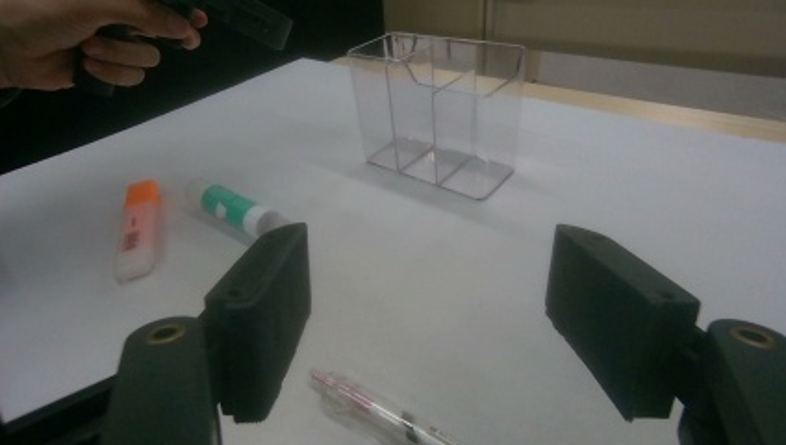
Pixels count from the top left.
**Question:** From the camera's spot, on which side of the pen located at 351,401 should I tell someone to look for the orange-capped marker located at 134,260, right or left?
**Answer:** left

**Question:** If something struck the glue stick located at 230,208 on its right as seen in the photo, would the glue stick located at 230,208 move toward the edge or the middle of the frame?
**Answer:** the edge

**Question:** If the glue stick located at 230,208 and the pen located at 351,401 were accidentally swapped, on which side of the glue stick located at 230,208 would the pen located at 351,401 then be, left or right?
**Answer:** left

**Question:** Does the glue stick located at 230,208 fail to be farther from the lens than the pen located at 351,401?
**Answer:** no

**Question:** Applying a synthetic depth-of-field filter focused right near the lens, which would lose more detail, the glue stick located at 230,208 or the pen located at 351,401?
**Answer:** the glue stick

